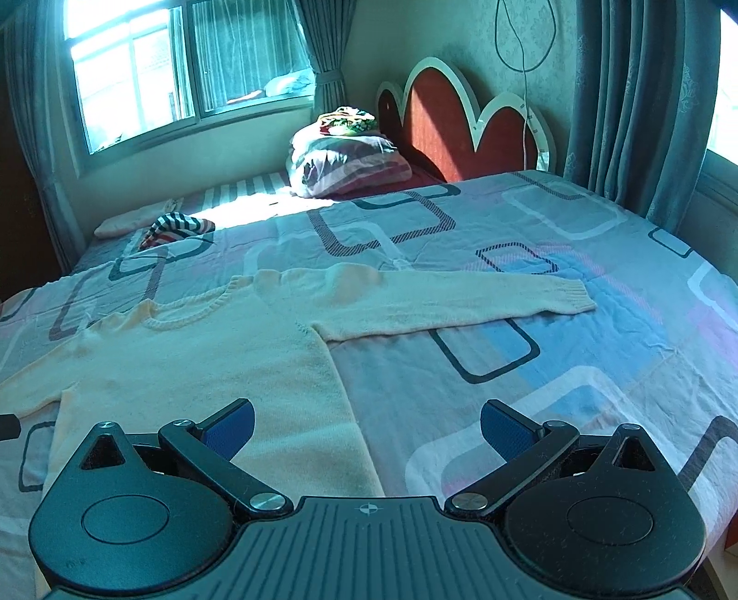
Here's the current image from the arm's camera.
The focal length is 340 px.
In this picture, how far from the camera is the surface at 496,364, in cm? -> 34.9 centimetres
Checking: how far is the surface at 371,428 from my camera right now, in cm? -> 30.2 centimetres
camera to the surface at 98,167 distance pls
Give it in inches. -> 59.1 inches
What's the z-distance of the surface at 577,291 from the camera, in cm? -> 43.2 centimetres
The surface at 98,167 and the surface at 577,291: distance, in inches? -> 96.0 inches
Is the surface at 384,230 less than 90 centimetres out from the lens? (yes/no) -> Yes
